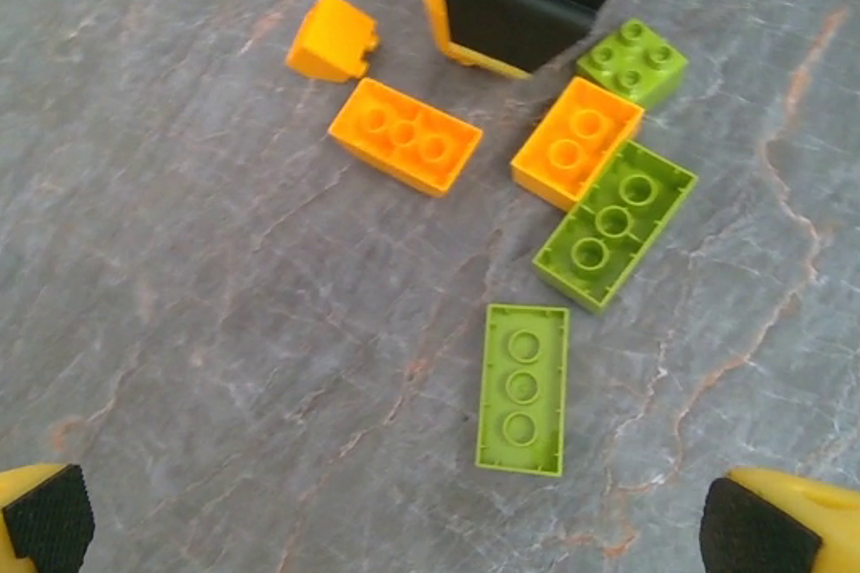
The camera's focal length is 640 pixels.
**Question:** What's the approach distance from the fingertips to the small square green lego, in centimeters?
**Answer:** 20.8 centimetres.

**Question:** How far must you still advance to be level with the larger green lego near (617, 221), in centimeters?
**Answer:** 16.7 centimetres.

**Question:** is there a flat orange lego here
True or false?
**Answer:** True.

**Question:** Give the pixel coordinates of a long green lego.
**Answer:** (524, 388)

